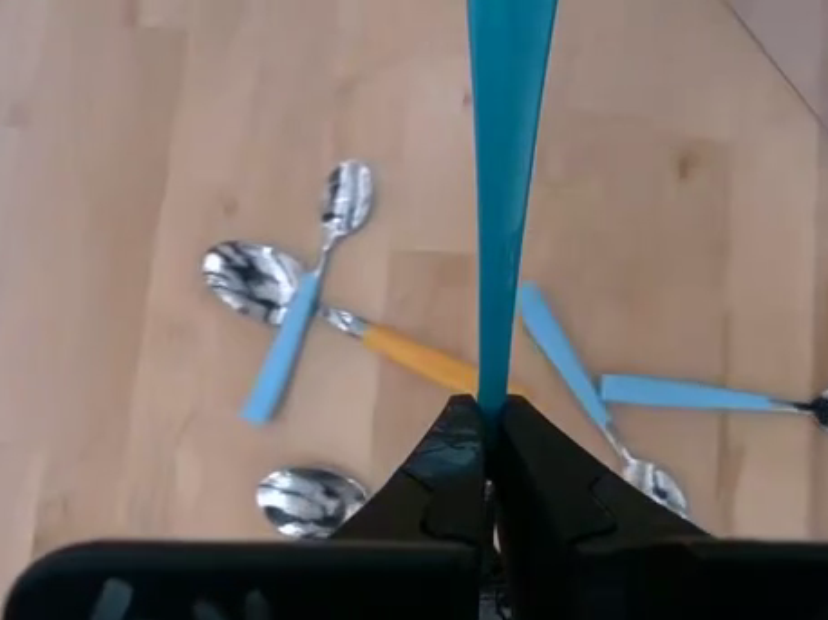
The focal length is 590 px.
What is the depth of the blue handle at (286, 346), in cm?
32.4
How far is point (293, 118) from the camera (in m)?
0.348
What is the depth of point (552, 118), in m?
0.337
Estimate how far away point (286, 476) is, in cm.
30.5
